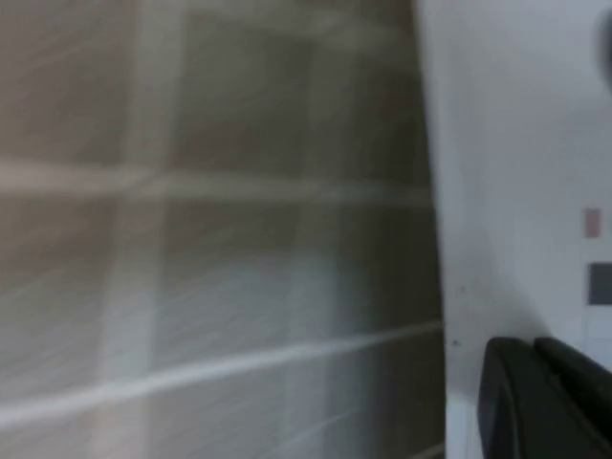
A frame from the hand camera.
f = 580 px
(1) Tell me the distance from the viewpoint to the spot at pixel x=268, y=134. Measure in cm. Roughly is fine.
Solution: 17 centimeters or so.
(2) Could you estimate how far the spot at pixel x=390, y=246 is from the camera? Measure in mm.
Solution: Maybe 206 millimeters.
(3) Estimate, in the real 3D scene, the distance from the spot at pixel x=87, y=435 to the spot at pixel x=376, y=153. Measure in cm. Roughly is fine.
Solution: Estimated: 13 centimeters.
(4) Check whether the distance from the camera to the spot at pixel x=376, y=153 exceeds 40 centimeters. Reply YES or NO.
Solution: NO.
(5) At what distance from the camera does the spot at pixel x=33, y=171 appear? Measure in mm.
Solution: 129 millimeters.
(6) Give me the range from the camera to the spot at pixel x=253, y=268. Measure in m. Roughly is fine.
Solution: Roughly 0.17 meters from the viewpoint.
